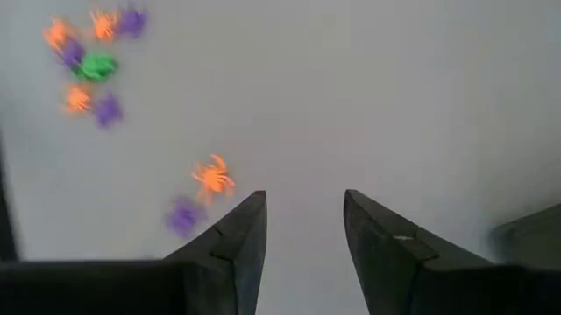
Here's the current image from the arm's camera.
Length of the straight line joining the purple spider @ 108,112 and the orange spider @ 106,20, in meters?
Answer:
0.075 m
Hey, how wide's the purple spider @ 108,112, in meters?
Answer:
0.020 m
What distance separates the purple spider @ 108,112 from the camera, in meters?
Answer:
0.214 m
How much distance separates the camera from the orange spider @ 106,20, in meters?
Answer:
0.223 m
